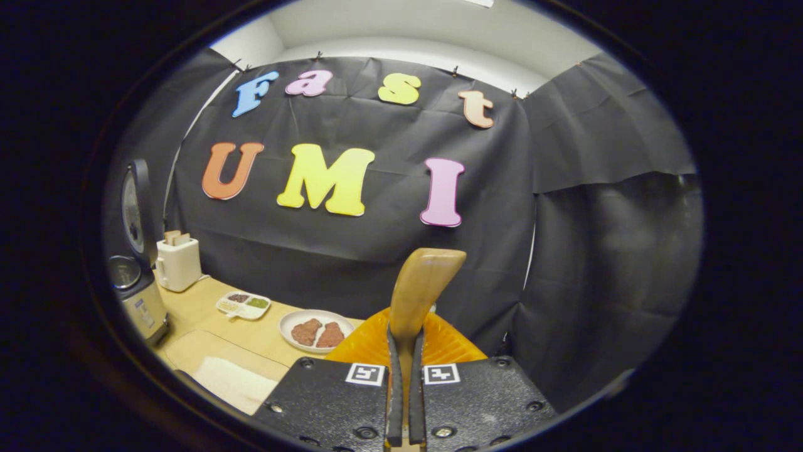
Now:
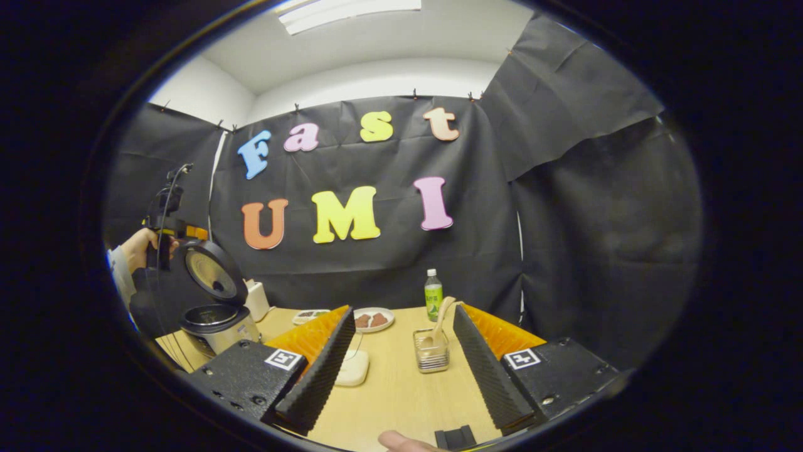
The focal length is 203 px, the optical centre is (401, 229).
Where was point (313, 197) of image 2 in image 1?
[295, 148]
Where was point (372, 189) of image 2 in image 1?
[371, 155]
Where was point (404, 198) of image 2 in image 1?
[408, 176]
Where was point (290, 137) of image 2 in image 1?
[297, 80]
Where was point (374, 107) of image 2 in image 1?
[404, 70]
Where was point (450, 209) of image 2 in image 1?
[460, 206]
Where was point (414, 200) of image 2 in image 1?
[420, 182]
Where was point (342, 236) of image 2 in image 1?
[314, 204]
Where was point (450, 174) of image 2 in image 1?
[472, 164]
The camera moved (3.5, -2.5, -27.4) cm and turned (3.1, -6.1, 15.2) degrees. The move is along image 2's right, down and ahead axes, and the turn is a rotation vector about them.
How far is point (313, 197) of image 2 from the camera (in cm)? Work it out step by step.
Same point in image 1: (295, 148)
Lens distortion: too large to triangulate
Estimated depth ~ 106.9 cm
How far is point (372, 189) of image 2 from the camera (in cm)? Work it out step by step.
Same point in image 1: (371, 155)
Lens distortion: too large to triangulate
Estimated depth ~ 110.7 cm
